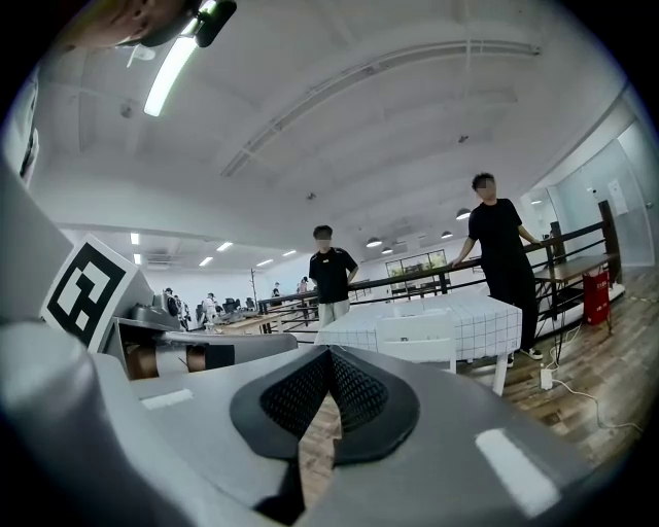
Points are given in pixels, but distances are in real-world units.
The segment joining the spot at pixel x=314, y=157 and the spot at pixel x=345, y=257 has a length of 2.26 m.
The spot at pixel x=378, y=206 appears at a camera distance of 4.69 m.
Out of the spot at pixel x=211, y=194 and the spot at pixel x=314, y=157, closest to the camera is the spot at pixel x=211, y=194.
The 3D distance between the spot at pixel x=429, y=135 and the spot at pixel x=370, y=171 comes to 1.52 m.
